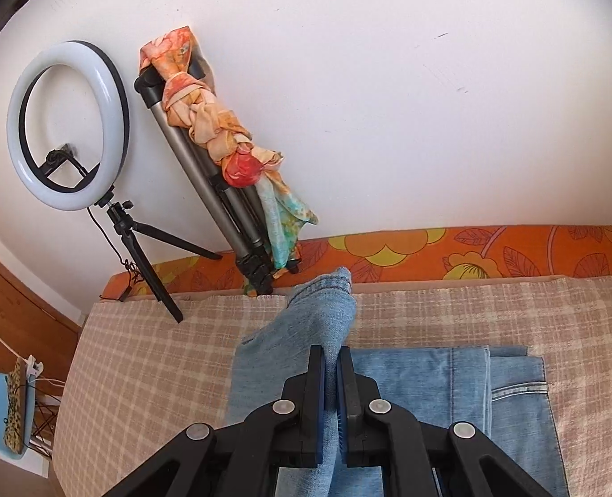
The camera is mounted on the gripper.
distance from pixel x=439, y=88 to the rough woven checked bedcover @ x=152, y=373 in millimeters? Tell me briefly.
A string stretched from pixel x=439, y=88 to the rough woven checked bedcover @ x=152, y=373 would measure 497 mm.

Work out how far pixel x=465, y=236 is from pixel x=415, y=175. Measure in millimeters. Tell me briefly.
The real-world distance between pixel x=465, y=236 and pixel x=415, y=175 is approximately 103 mm.

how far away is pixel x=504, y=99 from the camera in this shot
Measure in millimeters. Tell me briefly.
The z-distance from the camera to pixel x=504, y=99 is 174 mm.

